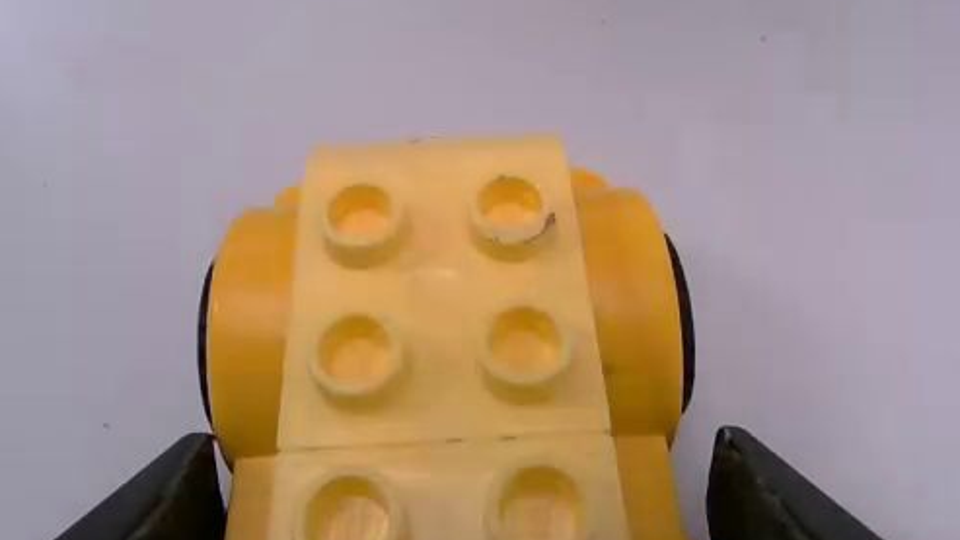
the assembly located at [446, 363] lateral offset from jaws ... left: 0.002 m
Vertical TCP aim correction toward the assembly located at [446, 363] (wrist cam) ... up
